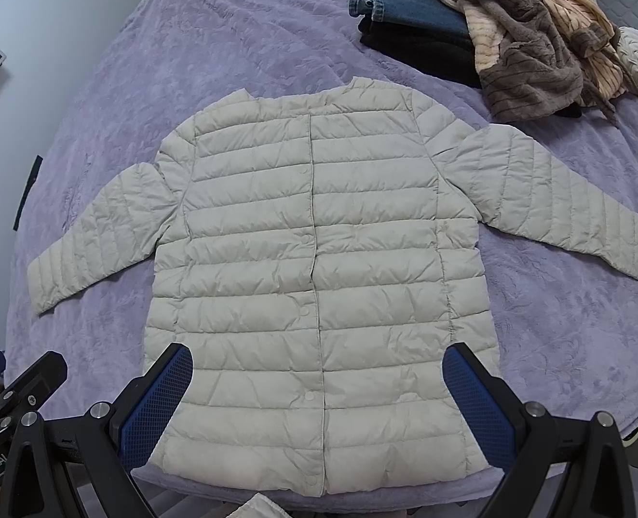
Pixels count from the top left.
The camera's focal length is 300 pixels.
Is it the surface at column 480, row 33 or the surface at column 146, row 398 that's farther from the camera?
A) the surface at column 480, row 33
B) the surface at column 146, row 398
A)
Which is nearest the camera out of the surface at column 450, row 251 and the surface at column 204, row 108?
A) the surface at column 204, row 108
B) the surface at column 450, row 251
B)
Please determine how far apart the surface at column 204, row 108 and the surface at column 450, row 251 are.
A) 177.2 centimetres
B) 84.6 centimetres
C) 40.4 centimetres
C)
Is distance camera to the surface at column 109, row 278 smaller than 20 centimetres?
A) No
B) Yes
A)
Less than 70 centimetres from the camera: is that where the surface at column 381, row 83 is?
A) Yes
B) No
A)
